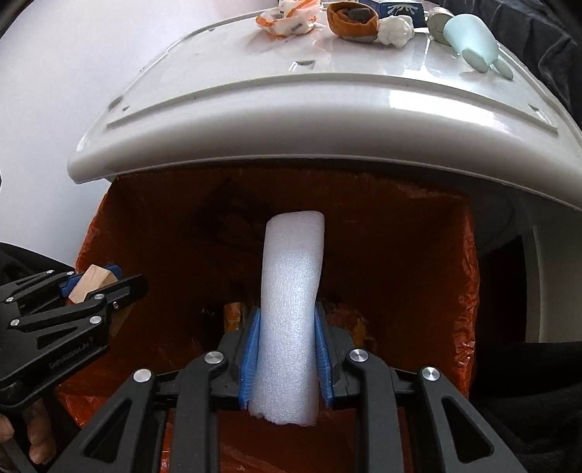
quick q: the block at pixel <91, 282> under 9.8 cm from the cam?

no

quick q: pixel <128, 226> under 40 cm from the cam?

yes

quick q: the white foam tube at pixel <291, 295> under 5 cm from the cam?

no

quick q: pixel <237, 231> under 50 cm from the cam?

yes

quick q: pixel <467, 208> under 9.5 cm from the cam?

no

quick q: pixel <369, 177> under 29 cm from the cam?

yes

